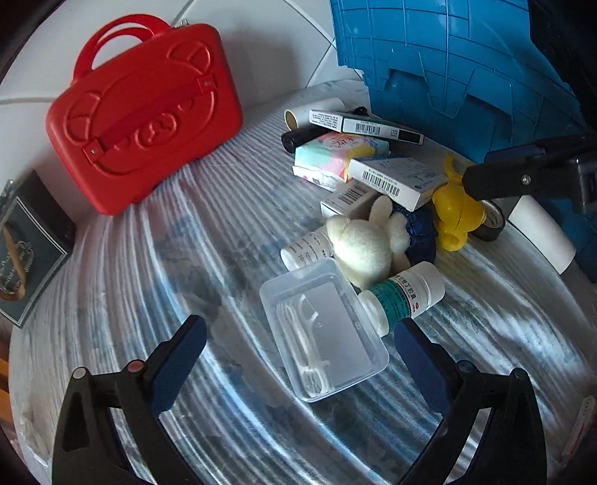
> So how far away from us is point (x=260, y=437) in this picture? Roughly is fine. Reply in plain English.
I'd estimate 11 centimetres.
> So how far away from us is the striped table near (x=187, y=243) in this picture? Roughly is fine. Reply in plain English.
I'd estimate 23 centimetres.
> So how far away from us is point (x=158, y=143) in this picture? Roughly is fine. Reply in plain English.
I'd estimate 25 centimetres.
